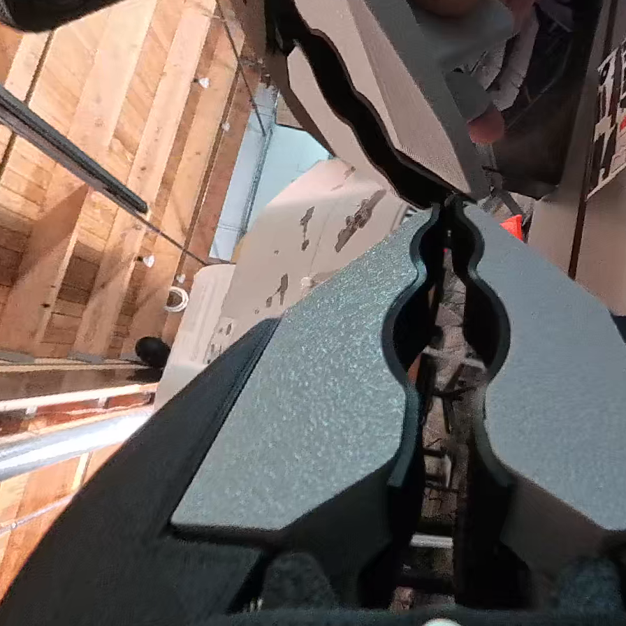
Measured from the camera, the spot at (x=125, y=529) is 7.3 cm away.
The camera depth at the spot at (x=502, y=603) is 43.1 cm.
The picture puts the spot at (x=482, y=448) at a depth of 7.0 cm.
Of the pair the spot at (x=531, y=608) and the spot at (x=535, y=623), the one farther out is the spot at (x=531, y=608).
Measured point to point, the spot at (x=482, y=448) and the spot at (x=531, y=608) are 42.4 cm apart.
The spot at (x=431, y=70) appears at a camera distance of 14.3 cm.
The z-distance from the camera to the spot at (x=461, y=580) is 47.3 cm.
The real-world distance between the spot at (x=461, y=580) and the spot at (x=431, y=70) is approximately 45.0 cm.
